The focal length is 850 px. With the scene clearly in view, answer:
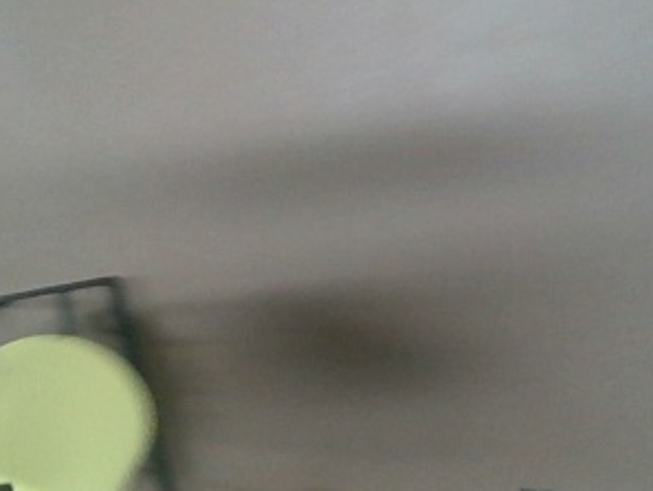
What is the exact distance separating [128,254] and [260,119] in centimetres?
9.2

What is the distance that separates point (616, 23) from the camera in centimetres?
35.9

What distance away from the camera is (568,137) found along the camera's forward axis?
1.218 feet

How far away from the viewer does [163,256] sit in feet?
1.33

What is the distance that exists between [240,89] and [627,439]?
0.24 m

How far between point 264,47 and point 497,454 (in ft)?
0.71

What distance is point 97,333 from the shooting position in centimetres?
41.9

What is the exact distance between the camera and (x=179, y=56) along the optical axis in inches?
15.22

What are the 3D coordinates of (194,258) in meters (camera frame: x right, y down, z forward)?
(-0.062, 0.006, 0.405)

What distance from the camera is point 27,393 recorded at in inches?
12.61

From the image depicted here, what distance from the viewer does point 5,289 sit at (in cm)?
42.1

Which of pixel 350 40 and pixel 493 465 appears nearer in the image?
pixel 350 40

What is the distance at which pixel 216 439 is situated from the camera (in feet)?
1.38

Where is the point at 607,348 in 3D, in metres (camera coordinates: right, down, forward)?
(0.128, 0.047, 0.388)

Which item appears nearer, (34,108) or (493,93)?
(493,93)

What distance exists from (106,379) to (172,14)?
0.539 feet

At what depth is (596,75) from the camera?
0.36m

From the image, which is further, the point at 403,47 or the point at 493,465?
the point at 493,465

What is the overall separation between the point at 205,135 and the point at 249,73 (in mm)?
35

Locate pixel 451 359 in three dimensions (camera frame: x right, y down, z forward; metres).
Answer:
(0.058, 0.053, 0.398)

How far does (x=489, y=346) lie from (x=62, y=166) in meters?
0.22
